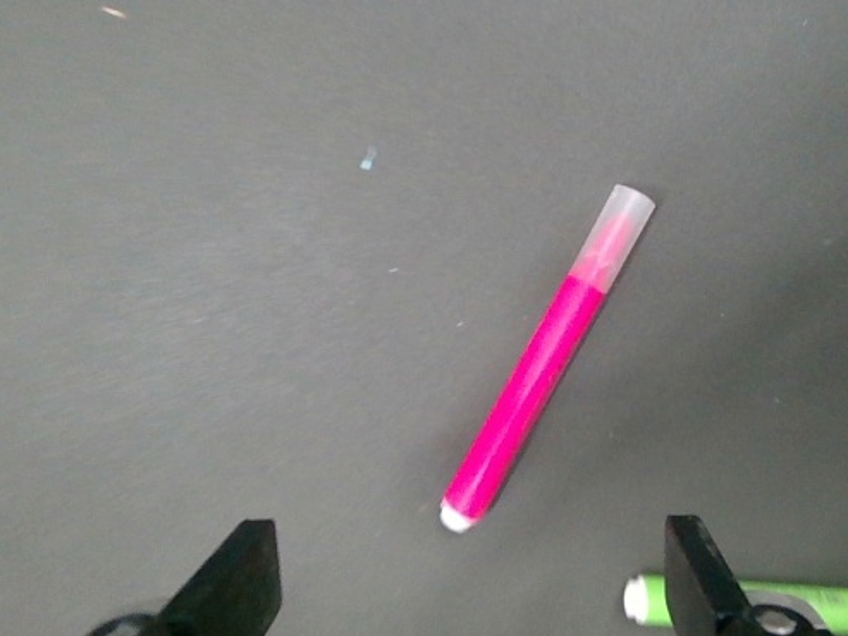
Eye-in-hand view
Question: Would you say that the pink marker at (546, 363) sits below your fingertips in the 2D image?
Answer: No.

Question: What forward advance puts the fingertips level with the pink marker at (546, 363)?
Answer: 2.8 inches.

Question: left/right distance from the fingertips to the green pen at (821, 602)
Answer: 4.9 inches to the right.

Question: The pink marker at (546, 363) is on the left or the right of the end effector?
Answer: Right.

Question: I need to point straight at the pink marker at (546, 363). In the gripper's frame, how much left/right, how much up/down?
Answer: 0.8 inches to the right, then 1.5 inches up.

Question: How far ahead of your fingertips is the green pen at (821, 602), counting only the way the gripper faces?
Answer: 3.0 inches.

